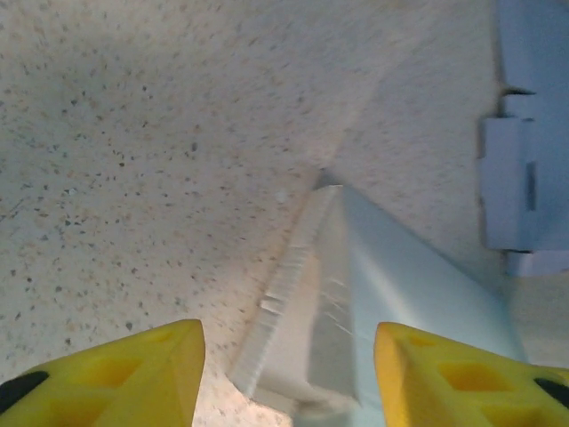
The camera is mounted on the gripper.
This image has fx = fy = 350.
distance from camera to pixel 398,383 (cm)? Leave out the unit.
7.4
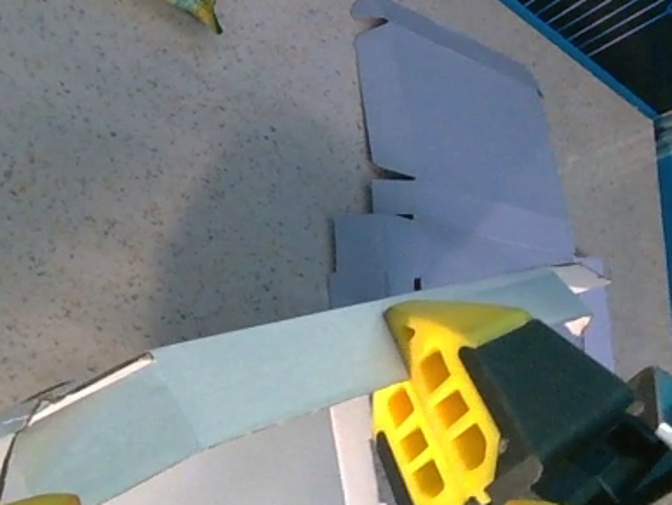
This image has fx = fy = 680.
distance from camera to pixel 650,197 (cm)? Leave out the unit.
76.2
